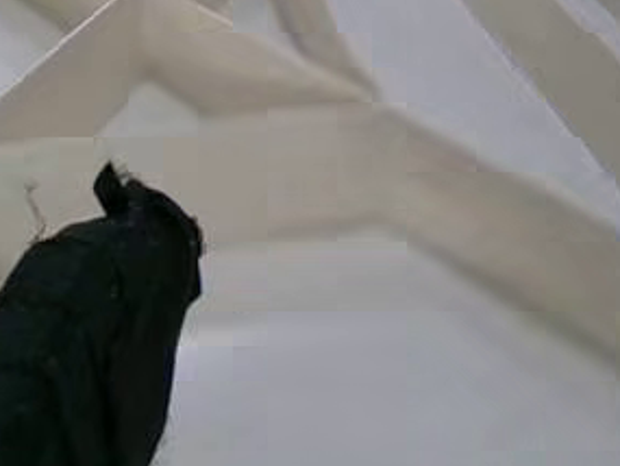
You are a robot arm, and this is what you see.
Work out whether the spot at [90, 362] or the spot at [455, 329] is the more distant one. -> the spot at [455, 329]
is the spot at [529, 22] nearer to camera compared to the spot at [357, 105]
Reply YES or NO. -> NO
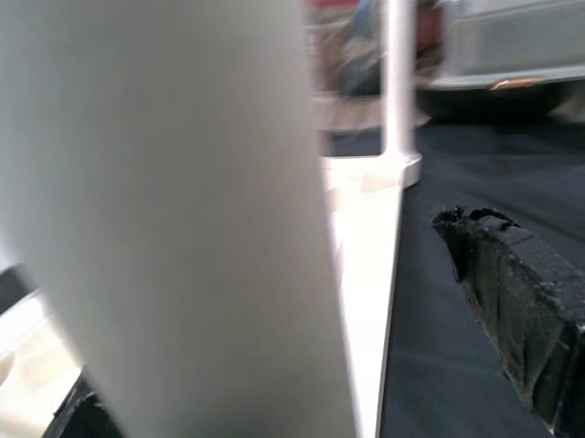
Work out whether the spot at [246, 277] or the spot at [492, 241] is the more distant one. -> the spot at [492, 241]
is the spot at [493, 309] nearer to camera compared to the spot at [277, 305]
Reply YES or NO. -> NO
